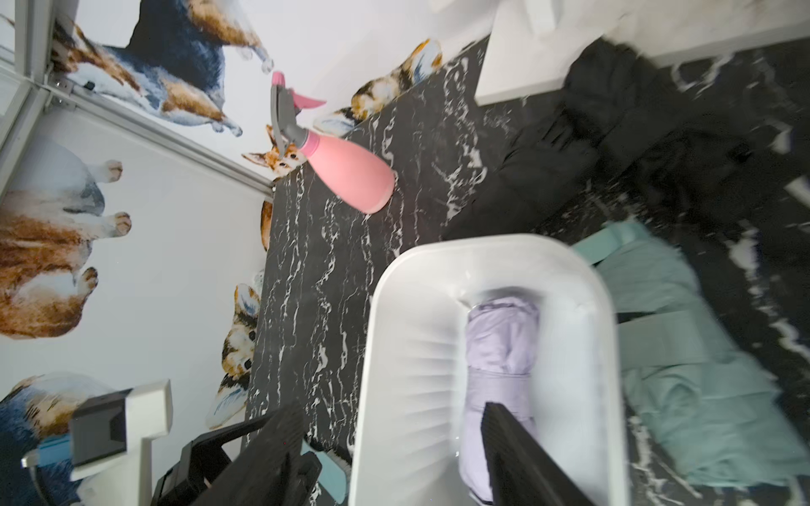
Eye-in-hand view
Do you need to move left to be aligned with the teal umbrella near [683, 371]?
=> no
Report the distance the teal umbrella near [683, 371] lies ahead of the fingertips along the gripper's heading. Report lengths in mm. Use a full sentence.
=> The remaining forward travel before the fingers are even with the teal umbrella near [683, 371] is 66 millimetres.
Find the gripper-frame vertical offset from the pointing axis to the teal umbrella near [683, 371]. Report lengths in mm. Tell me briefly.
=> Move the gripper 49 millimetres down.
